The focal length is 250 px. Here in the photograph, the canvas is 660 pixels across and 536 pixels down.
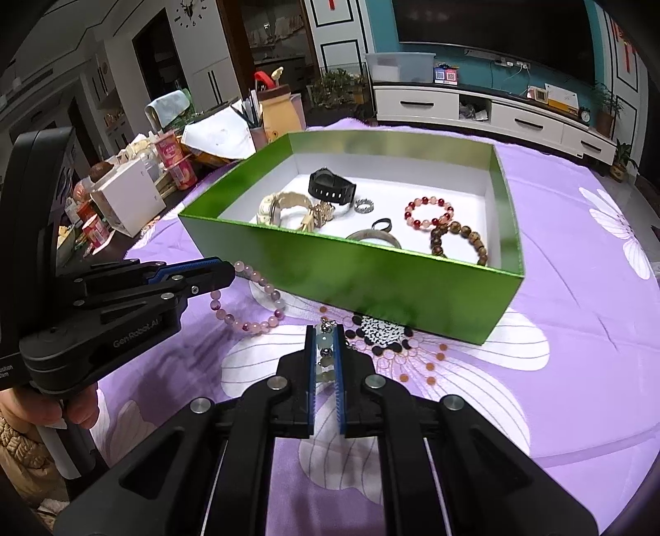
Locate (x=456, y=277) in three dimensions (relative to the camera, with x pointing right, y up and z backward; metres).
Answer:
(0.068, -0.005, -0.121)

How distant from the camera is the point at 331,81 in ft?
5.170

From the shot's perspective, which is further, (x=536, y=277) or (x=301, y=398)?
(x=536, y=277)

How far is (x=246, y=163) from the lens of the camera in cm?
27.6

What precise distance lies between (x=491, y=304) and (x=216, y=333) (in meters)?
0.209

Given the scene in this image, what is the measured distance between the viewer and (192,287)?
0.456 feet

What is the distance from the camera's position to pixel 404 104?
4.786ft

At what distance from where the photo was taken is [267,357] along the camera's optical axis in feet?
0.590

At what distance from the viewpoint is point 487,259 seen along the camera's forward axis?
0.195m

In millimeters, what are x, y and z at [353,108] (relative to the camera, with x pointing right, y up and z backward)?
(193, 1143, -1551)

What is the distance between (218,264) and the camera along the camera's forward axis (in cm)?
16.5

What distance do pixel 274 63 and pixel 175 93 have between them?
297.3 cm

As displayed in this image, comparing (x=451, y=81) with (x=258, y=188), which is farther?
(x=451, y=81)

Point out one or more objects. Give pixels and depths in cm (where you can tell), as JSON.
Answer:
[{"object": "green box", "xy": [351, 272], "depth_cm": 15.7}, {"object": "pale green bead bracelet", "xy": [324, 342]}, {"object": "pink bead bracelet", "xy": [252, 305]}]

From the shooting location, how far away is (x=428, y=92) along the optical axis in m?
1.314

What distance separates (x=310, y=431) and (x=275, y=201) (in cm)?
23.7

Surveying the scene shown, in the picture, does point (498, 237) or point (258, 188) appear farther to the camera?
point (258, 188)

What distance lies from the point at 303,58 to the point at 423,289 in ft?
13.971
